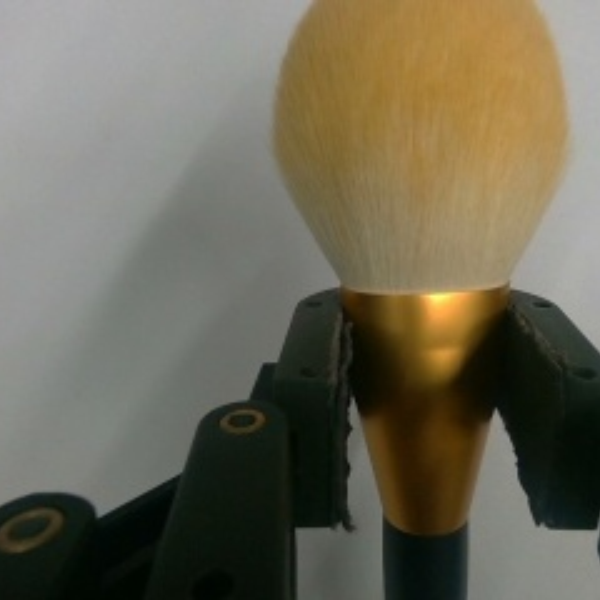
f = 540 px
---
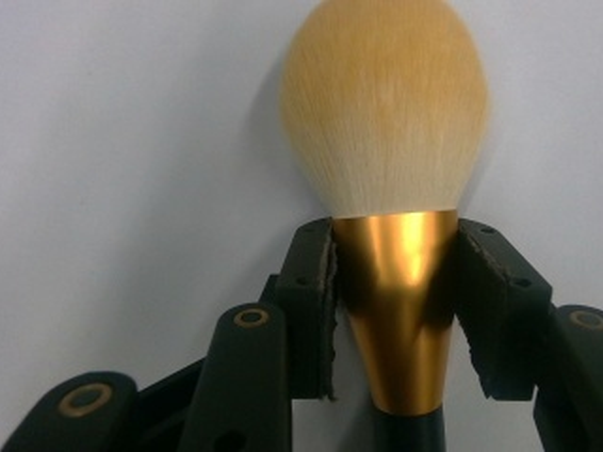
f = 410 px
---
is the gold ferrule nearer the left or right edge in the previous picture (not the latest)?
Right.
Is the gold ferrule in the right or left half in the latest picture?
Right.
